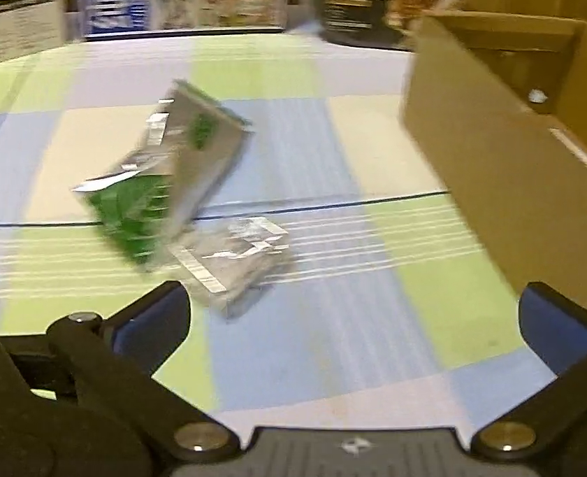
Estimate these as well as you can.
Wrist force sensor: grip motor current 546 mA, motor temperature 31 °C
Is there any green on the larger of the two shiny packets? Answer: Yes, there is.
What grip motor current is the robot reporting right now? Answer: 546 mA
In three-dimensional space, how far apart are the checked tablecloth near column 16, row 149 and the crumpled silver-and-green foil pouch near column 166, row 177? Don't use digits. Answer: nineteen centimetres
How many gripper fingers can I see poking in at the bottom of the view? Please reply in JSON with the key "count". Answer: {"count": 2}
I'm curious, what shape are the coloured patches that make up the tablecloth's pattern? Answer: The patches are rectangular.
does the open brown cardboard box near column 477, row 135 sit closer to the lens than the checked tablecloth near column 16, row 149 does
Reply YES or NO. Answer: YES
